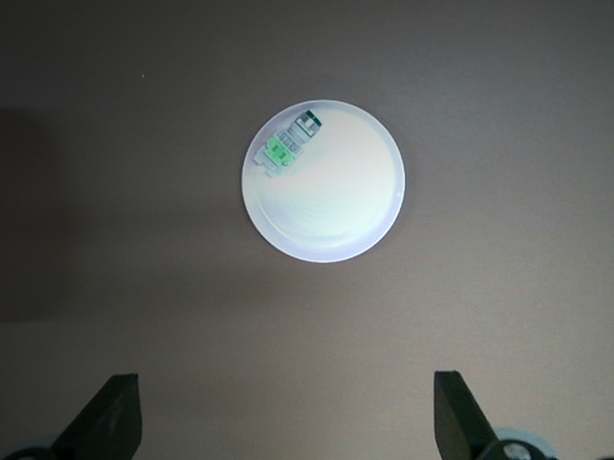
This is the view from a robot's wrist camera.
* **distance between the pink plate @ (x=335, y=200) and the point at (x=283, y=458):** 0.331 meters
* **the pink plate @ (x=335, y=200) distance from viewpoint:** 0.579 meters
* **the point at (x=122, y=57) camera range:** 0.564 meters
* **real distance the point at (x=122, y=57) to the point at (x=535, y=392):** 0.633 meters
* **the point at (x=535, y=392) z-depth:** 0.613 meters
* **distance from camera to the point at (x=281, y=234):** 0.584 meters
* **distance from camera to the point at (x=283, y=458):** 0.640 meters
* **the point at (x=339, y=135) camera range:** 0.565 meters
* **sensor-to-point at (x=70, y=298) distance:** 0.616 meters
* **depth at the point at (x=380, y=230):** 0.575 meters
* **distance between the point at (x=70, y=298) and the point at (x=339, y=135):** 0.379 meters
